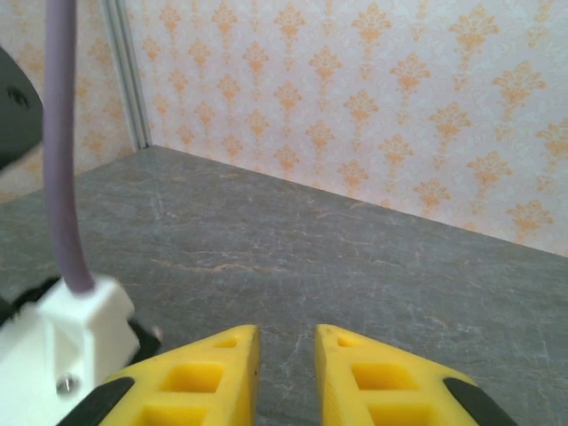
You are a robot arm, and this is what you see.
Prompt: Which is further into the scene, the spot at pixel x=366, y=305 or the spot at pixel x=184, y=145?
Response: The spot at pixel x=184, y=145

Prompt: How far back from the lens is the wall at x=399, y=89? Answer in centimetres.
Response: ~54.2 centimeters

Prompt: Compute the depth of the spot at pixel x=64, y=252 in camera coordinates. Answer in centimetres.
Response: ~9.8 centimeters

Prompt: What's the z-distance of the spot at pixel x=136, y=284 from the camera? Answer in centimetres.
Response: ~44.4 centimeters

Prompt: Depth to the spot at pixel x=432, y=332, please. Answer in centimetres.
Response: ~38.3 centimeters

